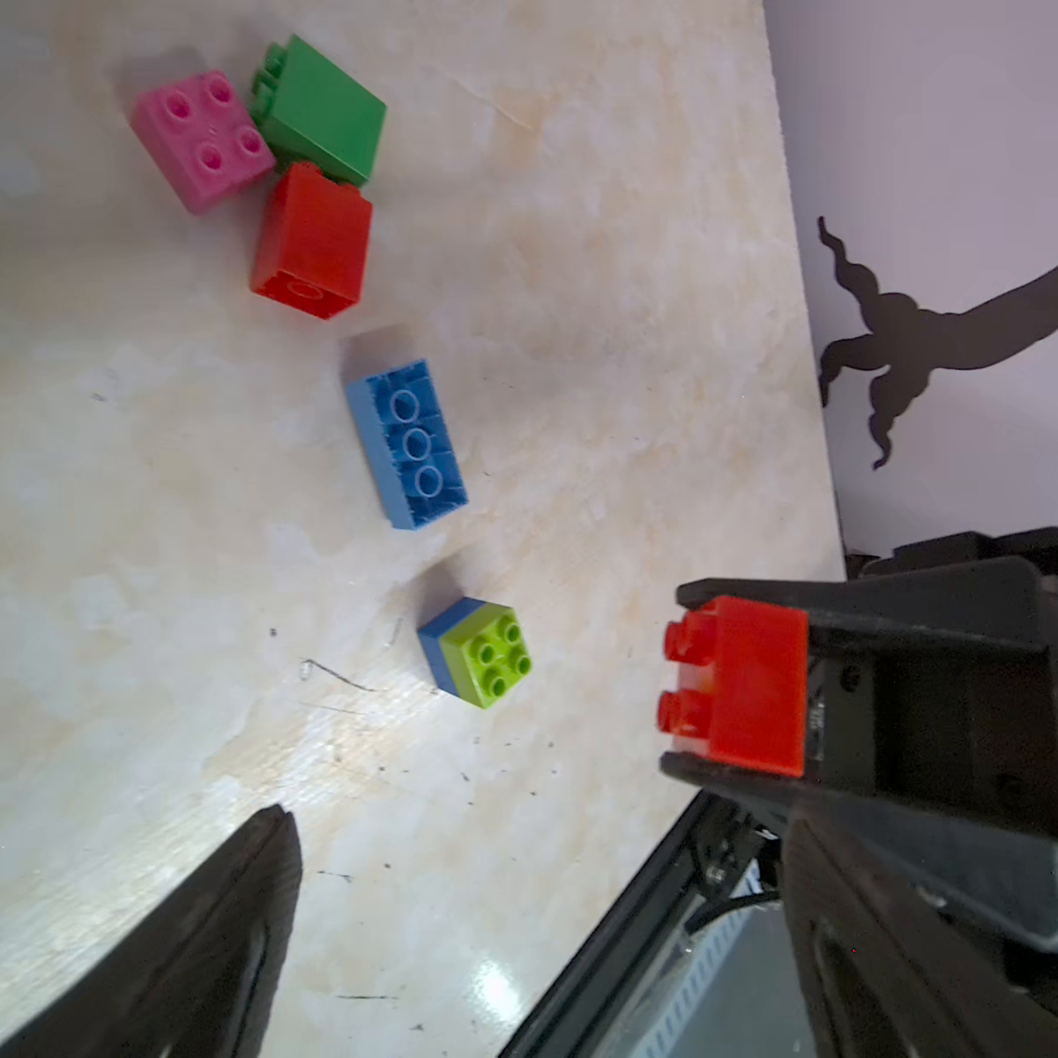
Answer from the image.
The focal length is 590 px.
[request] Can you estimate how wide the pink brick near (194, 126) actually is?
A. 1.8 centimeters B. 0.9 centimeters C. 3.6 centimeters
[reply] C.
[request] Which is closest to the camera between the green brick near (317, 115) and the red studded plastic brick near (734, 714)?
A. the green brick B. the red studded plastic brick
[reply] B.
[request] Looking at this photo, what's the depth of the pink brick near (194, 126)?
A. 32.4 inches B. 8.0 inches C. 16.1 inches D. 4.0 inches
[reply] B.
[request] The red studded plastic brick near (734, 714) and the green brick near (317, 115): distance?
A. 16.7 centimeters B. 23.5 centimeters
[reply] B.
